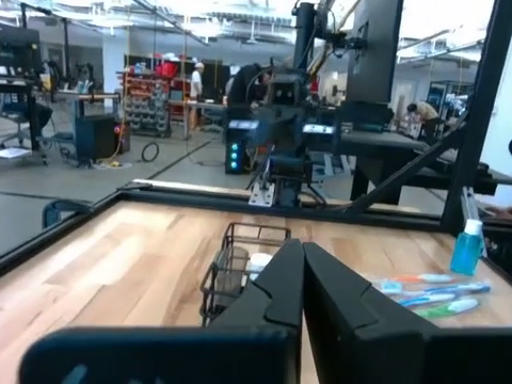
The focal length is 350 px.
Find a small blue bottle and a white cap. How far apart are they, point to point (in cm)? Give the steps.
Small blue bottle: pixel (469, 244), depth ~ 56.8 cm
White cap: pixel (474, 224), depth ~ 56.9 cm
Offset across the image ~ 3.4 cm
Depth offset = 56.9 - 56.8 = 0.1 cm
Total distance = sqrt(offset across the image**2 + depth offset**2) = sqrt(3.4**2 + 0.1**2) = 3.4 cm
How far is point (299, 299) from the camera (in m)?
0.069
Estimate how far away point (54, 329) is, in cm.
36.3
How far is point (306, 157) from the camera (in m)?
0.728
